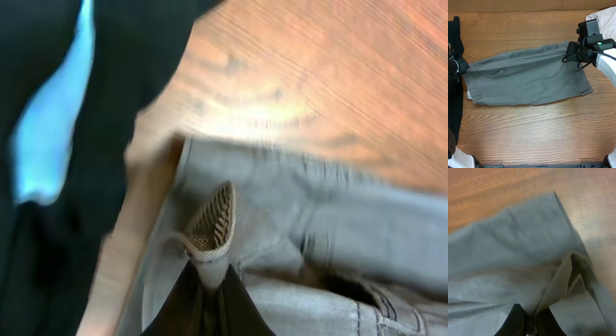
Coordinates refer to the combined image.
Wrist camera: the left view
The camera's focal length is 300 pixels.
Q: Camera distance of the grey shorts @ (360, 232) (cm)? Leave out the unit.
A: 21.8
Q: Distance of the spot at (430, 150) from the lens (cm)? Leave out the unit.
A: 22.9
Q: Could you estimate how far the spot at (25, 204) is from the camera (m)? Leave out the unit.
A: 0.130
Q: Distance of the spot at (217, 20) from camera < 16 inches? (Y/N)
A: Y
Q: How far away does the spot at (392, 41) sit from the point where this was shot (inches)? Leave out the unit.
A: 8.4
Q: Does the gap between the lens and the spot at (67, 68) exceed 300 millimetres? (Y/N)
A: N
